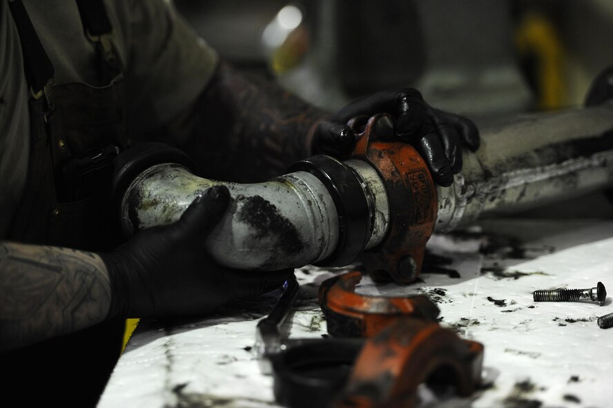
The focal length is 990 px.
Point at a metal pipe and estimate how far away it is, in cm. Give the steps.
Pixel: (257, 215)
Edge pixels: (123, 206), (386, 223)
Span in pixels = sqrt((386 - 123)^2 + (223 - 206)^2) = 264 px
Actual span: about 24.9 cm
Distance from the camera = focal length * actual span / span in pixels = 990 * 24.9 / 264 = 93.4 cm
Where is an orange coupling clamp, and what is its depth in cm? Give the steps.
Pixel: (402, 205)
Edge pixels: (384, 114), (407, 282)
Span in pixels = sqrt((407 - 384)^2 + (282 - 114)^2) = 170 px
Actual span: about 17.1 cm
Distance from the camera = focal length * actual span / span in pixels = 990 * 17.1 / 170 = 99.6 cm
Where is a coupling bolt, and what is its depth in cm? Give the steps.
Pixel: (572, 295)
Edge pixels: (532, 295), (606, 293)
Span in pixels = sqrt((606 - 532)^2 + (295 - 293)^2) = 74 px
Actual span: about 7.2 cm
Distance from the camera = focal length * actual span / span in pixels = 990 * 7.2 / 74 = 96.3 cm
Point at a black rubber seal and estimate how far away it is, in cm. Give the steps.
Pixel: (344, 204)
Edge pixels: (324, 154), (355, 259)
Span in pixels = sqrt((355 - 324)^2 + (259 - 154)^2) = 109 px
Actual span: about 10.5 cm
Distance from the camera = focal length * actual span / span in pixels = 990 * 10.5 / 109 = 95.4 cm
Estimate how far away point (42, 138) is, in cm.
98.2
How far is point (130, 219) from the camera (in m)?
0.958
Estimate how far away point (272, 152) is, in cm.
127.6
